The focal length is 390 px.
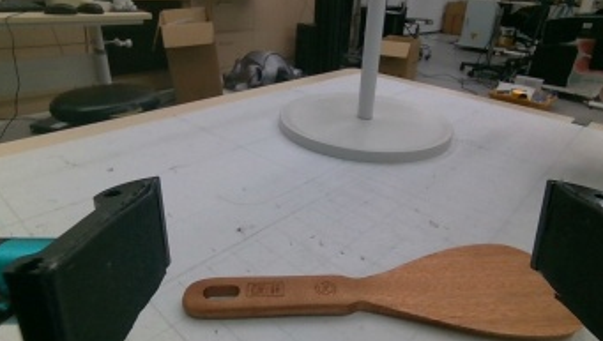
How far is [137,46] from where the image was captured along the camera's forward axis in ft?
8.466

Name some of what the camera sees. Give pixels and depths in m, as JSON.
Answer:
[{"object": "spatula", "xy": [396, 290], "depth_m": 0.221}]

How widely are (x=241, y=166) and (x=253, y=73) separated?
2.341 m

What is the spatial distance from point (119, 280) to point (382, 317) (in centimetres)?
17.2

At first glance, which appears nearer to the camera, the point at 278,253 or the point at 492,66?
the point at 278,253

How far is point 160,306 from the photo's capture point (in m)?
0.212

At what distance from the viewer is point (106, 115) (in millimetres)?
1119

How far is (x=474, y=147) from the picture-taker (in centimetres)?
43.7

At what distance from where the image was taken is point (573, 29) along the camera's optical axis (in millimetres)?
344

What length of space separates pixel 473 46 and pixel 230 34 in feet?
9.355

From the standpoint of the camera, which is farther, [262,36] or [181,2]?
[262,36]

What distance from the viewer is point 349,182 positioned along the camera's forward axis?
348 mm

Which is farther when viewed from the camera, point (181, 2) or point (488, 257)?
point (181, 2)

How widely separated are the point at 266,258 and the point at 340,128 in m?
0.228

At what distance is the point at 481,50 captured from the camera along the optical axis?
4326mm

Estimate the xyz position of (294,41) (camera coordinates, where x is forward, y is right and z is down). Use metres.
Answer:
(3.445, -0.062, -1.156)

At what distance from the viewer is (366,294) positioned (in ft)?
0.709

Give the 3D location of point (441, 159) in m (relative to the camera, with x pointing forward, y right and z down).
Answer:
(0.401, 0.147, -0.011)
